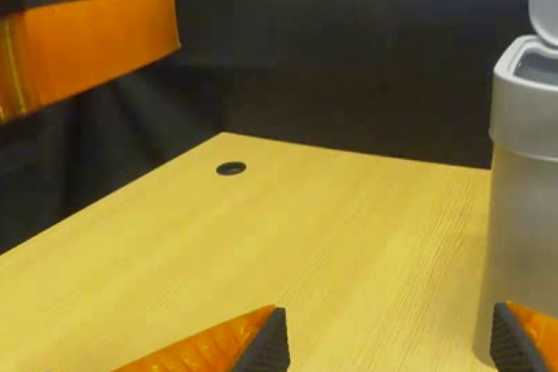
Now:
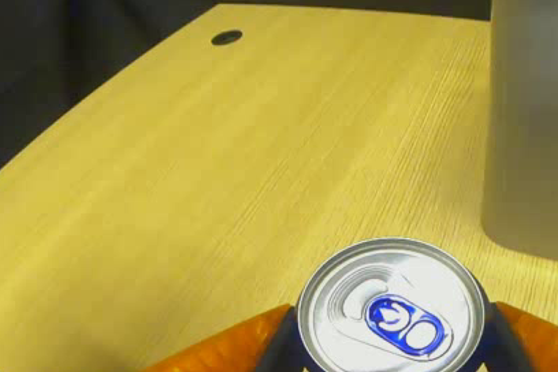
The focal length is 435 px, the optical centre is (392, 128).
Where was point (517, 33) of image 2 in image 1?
[511, 197]
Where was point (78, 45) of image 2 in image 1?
[80, 149]
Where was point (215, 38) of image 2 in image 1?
[219, 168]
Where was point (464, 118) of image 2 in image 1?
[456, 258]
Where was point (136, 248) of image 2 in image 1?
[142, 357]
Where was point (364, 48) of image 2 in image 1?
[362, 188]
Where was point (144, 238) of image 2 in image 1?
[150, 349]
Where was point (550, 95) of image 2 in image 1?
[538, 246]
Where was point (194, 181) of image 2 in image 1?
[201, 302]
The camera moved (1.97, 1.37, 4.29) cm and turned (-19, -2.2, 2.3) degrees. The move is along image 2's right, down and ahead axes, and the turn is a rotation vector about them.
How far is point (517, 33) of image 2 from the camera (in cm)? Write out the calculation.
Match in image 1: (511, 197)
Lens distortion: too large to triangulate
Depth by eye ≈ 20.8 cm
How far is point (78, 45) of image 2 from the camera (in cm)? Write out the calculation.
Match in image 1: (80, 149)
Lens distortion: too large to triangulate
Depth by eye ≈ 84.3 cm
